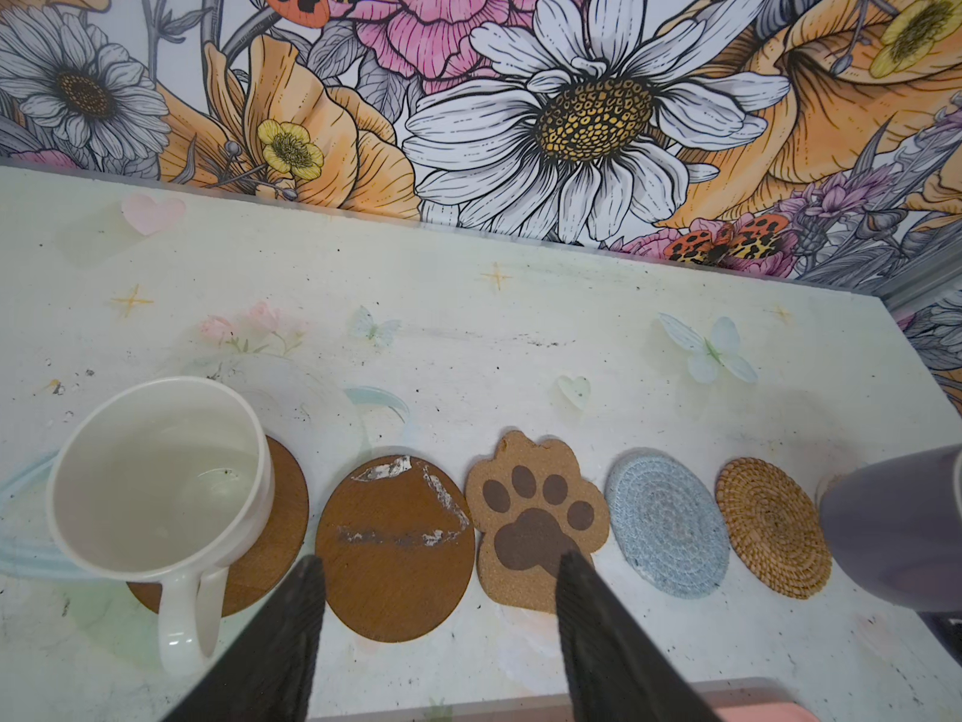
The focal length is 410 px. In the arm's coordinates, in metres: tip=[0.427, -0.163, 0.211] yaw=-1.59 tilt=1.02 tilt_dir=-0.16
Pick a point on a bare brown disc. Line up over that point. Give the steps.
Bare brown disc: pixel (393, 549)
Where the gripper would land: (381, 598)
Error right in the picture ≈ 0.005 m
Error up in the picture ≈ 0.026 m
Picture right, in the arm's axes = (cos(yaw), sin(yaw)) = (cos(-1.59), sin(-1.59)) = (-0.019, -1.000)
Picture up, in the arm's axes = (-sin(yaw), cos(yaw)) = (1.000, -0.019)
Move = error right × picture right + error up × picture up = 0.005 × (-0.019, -1.000) + 0.026 × (1.000, -0.019) = (0.026, -0.005) m
Goal = tip + move = (0.427, -0.163) + (0.026, -0.005) = (0.453, -0.168) m
Distance to move = √(0.026² + (-0.005)²) = 0.026 m
Lined up to begin with (within 0.02 m)? 0.026 ≥ 0.02, so no
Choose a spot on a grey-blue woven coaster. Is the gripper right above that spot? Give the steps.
Grey-blue woven coaster: pixel (667, 526)
Where the gripper would land: (381, 598)
Error right in the picture ≈ 0.227 m
Error up in the picture ≈ 0.046 m
Picture right, in the arm's axes = (cos(yaw), sin(yaw)) = (cos(-1.59), sin(-1.59)) = (-0.019, -1.000)
Picture up, in the arm's axes = (-sin(yaw), cos(yaw)) = (1.000, -0.019)
Move = error right × picture right + error up × picture up = 0.227 × (-0.019, -1.000) + 0.046 × (1.000, -0.019) = (0.042, -0.228) m
Goal = tip + move = (0.427, -0.163) + (0.042, -0.228) = (0.469, -0.391) m
Distance to move = √(0.042² + (-0.228)²) = 0.232 m
Lined up (within 0.02 m)? 0.232 ≥ 0.02, so no
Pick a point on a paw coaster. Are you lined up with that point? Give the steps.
Paw coaster: pixel (536, 518)
Where the gripper would land: (381, 598)
Error right in the picture ≈ 0.113 m
Error up in the picture ≈ 0.048 m
Picture right, in the arm's axes = (cos(yaw), sin(yaw)) = (cos(-1.59), sin(-1.59)) = (-0.019, -1.000)
Picture up, in the arm's axes = (-sin(yaw), cos(yaw)) = (1.000, -0.019)
Move = error right × picture right + error up × picture up = 0.113 × (-0.019, -1.000) + 0.048 × (1.000, -0.019) = (0.046, -0.114) m
Goal = tip + move = (0.427, -0.163) + (0.046, -0.114) = (0.473, -0.277) m
Distance to move = √(0.046² + (-0.114)²) = 0.123 m
Lined up (within 0.02 m)? 0.123 ≥ 0.02, so no
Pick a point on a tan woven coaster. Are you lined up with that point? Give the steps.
Tan woven coaster: pixel (774, 526)
Where the gripper would land: (381, 598)
Error right in the picture ≈ 0.337 m
Error up in the picture ≈ 0.049 m
Picture right, in the arm's axes = (cos(yaw), sin(yaw)) = (cos(-1.59), sin(-1.59)) = (-0.019, -1.000)
Picture up, in the arm's axes = (-sin(yaw), cos(yaw)) = (1.000, -0.019)
Move = error right × picture right + error up × picture up = 0.337 × (-0.019, -1.000) + 0.049 × (1.000, -0.019) = (0.043, -0.338) m
Goal = tip + move = (0.427, -0.163) + (0.043, -0.338) = (0.470, -0.501) m
Distance to move = √(0.043² + (-0.338)²) = 0.341 m
Lined up (within 0.02 m)? 0.341 ≥ 0.02, so no
